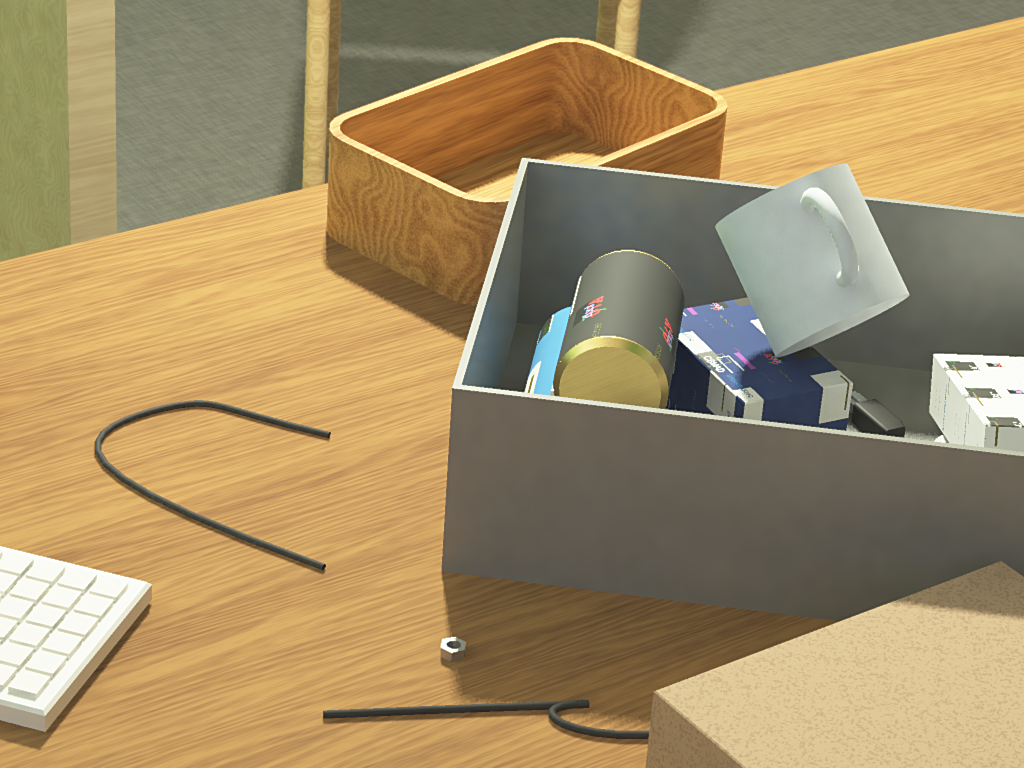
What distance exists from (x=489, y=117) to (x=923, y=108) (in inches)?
14.56

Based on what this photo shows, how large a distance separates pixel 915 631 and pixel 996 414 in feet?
0.563

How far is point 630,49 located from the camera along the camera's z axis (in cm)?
345.6

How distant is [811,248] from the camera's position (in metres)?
1.620

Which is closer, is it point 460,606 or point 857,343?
point 460,606

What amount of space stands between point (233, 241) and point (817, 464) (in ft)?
1.822

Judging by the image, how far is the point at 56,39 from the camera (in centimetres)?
278.1

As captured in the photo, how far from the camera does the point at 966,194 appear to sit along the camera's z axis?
206.0 centimetres

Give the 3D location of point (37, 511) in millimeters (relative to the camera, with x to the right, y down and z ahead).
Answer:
(-273, 73, 1615)

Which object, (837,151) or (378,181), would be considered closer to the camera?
(378,181)

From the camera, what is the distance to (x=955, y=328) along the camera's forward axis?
5.909ft

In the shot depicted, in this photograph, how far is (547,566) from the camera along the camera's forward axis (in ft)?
5.172

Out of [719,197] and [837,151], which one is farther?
[837,151]

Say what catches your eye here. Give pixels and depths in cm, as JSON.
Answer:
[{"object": "mug", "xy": [811, 259], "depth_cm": 162.0}]

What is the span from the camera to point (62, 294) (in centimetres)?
184.2

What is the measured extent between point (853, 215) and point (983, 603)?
0.263m

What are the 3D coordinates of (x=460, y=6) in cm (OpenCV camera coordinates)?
(-8.2, -59.9, 445.5)

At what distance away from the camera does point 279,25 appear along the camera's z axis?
4.343 m
